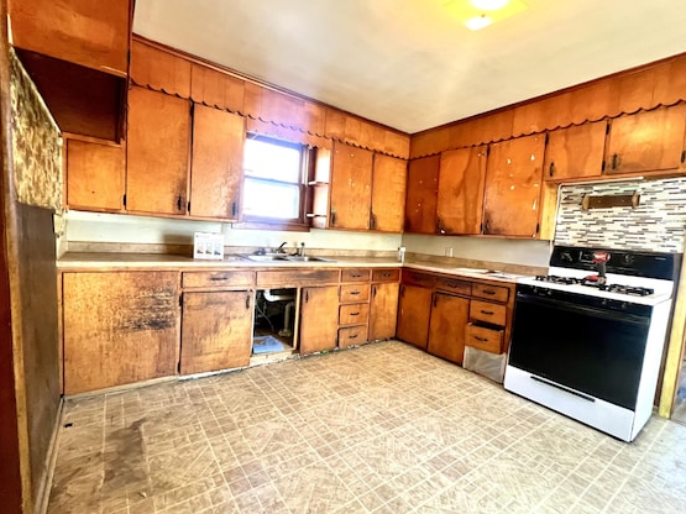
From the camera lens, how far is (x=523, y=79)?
2568 millimetres

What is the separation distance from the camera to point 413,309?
3.59 m

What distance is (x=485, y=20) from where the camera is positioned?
183 cm

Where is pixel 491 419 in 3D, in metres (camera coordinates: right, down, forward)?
(1.03, 1.13, 2.24)

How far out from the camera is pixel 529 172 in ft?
9.76

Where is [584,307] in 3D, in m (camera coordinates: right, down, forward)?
(1.70, 0.35, 2.29)

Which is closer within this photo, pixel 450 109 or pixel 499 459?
pixel 499 459

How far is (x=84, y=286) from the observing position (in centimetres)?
203

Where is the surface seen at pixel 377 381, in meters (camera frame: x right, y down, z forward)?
(0.29, 1.04, 2.69)

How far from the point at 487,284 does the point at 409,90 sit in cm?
188

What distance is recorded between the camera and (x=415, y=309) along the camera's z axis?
11.7ft

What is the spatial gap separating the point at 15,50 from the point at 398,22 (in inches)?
72.1

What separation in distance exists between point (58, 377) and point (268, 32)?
255 cm

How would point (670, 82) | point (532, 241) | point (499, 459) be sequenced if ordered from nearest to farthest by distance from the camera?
point (499, 459) < point (670, 82) < point (532, 241)

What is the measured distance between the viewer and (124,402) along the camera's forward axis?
2.12 metres

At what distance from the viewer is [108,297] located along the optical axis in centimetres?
212

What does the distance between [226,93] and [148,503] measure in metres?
2.79

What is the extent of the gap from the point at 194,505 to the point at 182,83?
2.75 metres

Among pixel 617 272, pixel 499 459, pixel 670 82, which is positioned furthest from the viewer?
pixel 617 272

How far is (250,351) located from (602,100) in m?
3.44

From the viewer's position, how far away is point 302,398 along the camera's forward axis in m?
2.34

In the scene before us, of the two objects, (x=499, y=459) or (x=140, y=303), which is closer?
(x=499, y=459)
